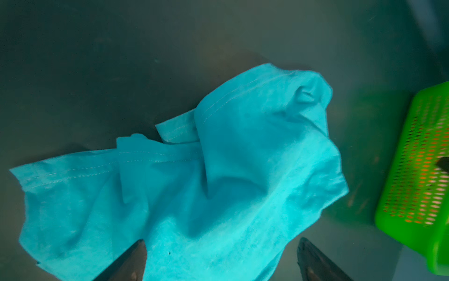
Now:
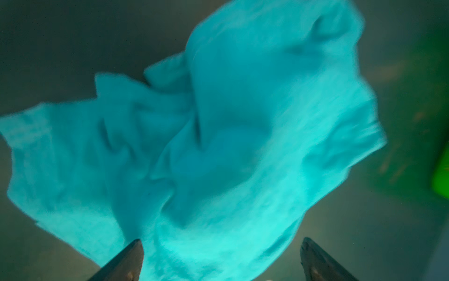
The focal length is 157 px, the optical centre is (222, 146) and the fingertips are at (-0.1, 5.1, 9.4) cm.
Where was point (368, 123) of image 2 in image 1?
[335, 174]
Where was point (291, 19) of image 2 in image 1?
[278, 93]
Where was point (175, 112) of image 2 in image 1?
[182, 162]
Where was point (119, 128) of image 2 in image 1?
[134, 182]
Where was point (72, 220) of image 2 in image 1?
[79, 264]
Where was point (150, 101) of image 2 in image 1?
[163, 157]
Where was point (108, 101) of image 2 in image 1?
[126, 159]
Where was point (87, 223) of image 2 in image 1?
[92, 266]
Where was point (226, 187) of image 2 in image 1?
[227, 231]
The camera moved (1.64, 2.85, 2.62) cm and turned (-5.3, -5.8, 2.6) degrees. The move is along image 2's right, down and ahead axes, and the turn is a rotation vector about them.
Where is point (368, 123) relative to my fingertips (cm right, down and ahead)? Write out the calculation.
Same point in image 1: (335, 174)
Lens distortion: small, but non-square pixels can throw off triangulation
Depth by eye: about 15.2 cm
Right of the camera = (x - centre x) * depth / focal length = (368 - 222) * 15.2 / 157 = 14.1 cm
Down from the camera = (y - centre y) * depth / focal length = (123 - 146) * 15.2 / 157 = -2.2 cm
From the fingertips = (right, down, depth) - fingertips = (14.1, -2.2, 15.2) - (-0.1, 5.1, 9.4) = (14.2, -7.3, 5.8) cm
Between the fingers? no
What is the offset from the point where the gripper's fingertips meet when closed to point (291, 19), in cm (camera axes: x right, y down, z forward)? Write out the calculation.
Same point in image 1: (278, 93)
Lens distortion: small, but non-square pixels can throw off triangulation
Depth by eye: about 13.3 cm
Right of the camera: about 5.9 cm
Down from the camera: about -10.0 cm
From the fingertips = (right, down, depth) - fingertips = (5.9, -10.0, 13.3) - (-0.1, 5.1, 9.4) = (6.0, -15.1, 3.9) cm
Between the fingers? no
